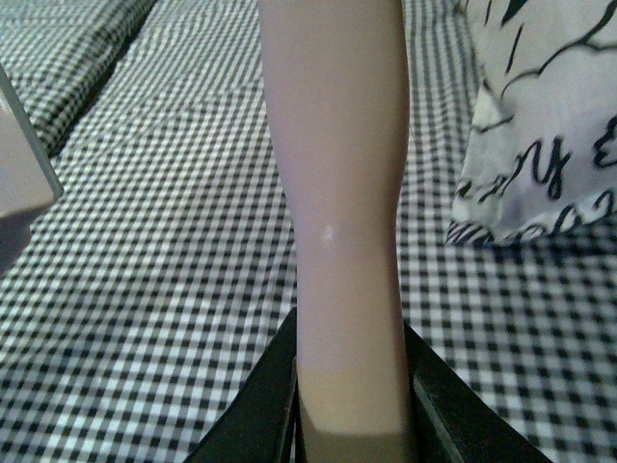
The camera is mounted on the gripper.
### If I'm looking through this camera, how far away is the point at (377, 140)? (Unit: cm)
8.2 cm

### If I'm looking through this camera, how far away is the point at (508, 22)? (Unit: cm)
52.6 cm

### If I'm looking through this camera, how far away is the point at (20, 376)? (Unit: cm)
44.9 cm

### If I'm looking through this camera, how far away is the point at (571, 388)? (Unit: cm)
35.1 cm

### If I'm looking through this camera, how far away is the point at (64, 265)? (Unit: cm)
54.2 cm

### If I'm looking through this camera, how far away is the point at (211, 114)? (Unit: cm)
70.3 cm

